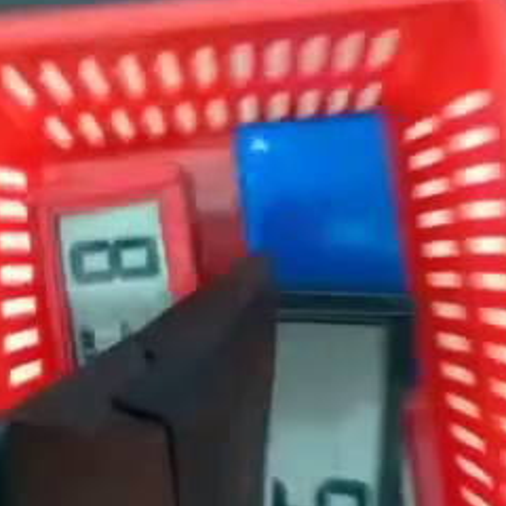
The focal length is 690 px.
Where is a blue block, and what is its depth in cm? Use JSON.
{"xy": [319, 199], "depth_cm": 14.6}
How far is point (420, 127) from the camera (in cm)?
14.5
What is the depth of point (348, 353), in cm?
13.3
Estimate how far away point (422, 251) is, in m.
0.15
